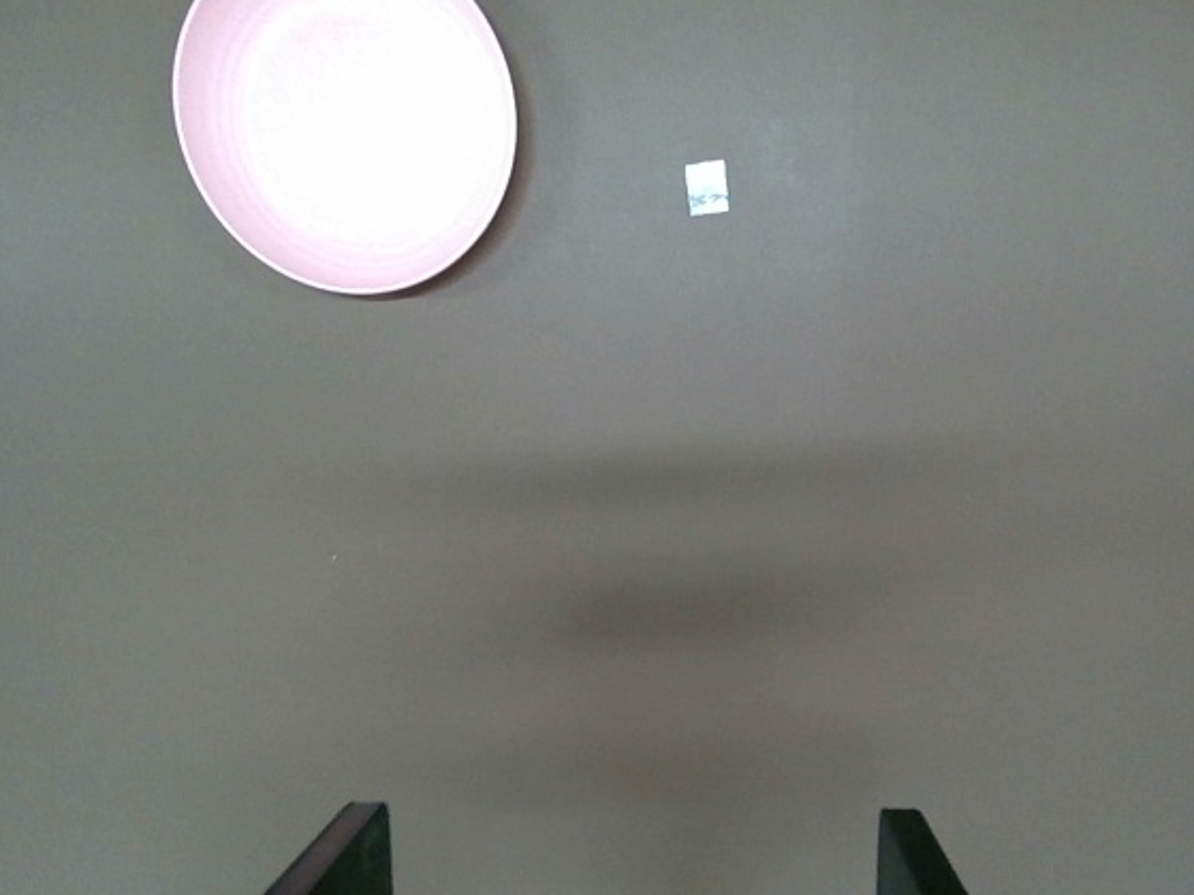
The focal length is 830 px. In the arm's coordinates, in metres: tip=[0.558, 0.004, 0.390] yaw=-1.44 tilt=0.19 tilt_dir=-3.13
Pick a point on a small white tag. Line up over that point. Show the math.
Small white tag: at (710, 189)
Spot straight below the gripper: (686, 441)
Offset right in the image ~ 0.018 m
Offset up in the image ~ 0.155 m
Image right, in the arm's axes = (cos(yaw), sin(yaw)) = (cos(-1.44), sin(-1.44)) = (0.130, -0.991)
Image up, in the arm's axes = (-sin(yaw), cos(yaw)) = (0.991, 0.130)
Move = offset right * image right + offset up * image up = 0.018 * (0.130, -0.991) + 0.155 * (0.991, 0.130) = (0.156, 0.002) m
New position = tip + move = (0.558, 0.004) + (0.156, 0.002) = (0.714, 0.006) m
Distance to move = sqrt(0.156**2 + 0.002**2) = 0.156 m
Lined up already (within 0.02 m)? 0.156 >= 0.02, so no
